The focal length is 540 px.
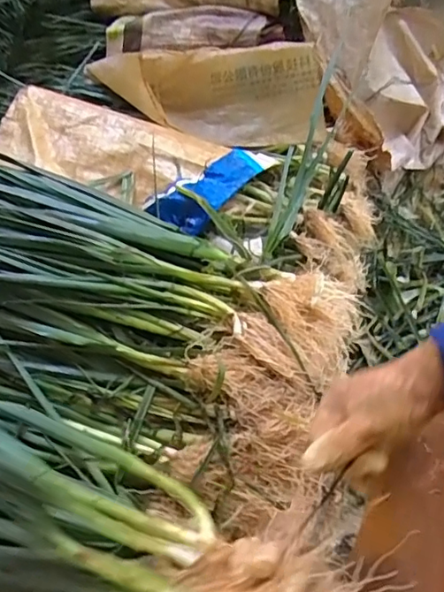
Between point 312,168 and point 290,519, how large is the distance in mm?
609

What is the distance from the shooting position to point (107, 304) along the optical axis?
0.708 m

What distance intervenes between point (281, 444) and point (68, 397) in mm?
275

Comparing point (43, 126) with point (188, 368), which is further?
point (43, 126)

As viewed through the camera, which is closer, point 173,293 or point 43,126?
point 173,293

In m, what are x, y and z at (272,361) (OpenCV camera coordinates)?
(0.065, 0.084, 0.692)

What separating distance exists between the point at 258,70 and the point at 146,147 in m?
0.285

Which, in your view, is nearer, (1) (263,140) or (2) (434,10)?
(1) (263,140)

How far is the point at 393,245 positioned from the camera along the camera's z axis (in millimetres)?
1284

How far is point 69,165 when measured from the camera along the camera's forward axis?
0.895 meters

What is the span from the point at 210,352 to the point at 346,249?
0.337 metres

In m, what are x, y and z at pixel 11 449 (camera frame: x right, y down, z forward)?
(-0.213, 0.155, 0.561)

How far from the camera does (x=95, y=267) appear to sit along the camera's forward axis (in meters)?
0.712

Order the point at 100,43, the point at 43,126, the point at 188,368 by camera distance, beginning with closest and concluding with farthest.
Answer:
the point at 188,368 < the point at 43,126 < the point at 100,43

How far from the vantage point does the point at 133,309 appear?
2.324ft

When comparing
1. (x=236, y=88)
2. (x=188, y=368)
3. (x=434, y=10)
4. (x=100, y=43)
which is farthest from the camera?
(x=434, y=10)

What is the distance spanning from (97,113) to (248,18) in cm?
43.6

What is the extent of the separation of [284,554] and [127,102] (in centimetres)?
92.5

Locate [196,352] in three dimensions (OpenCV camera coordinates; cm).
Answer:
(-3.1, 6.9, 67.4)

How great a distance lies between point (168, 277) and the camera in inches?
28.54

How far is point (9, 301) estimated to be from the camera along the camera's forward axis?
0.724m

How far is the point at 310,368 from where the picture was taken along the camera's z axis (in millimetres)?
722

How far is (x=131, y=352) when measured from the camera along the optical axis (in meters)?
0.698
